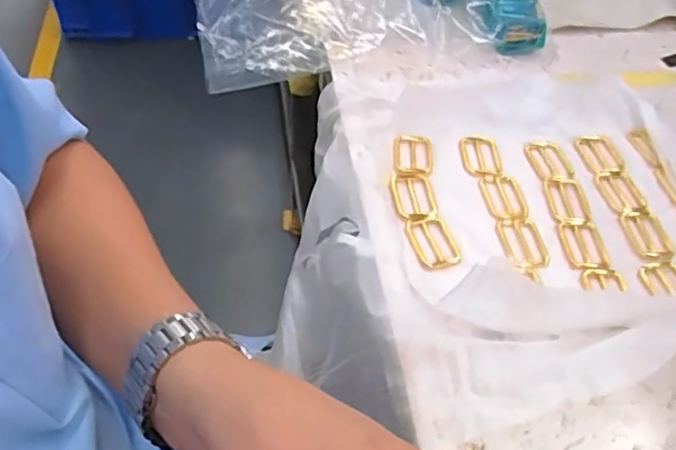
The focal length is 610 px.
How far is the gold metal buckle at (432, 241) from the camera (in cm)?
43.6
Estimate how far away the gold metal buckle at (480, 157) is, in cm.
50.1
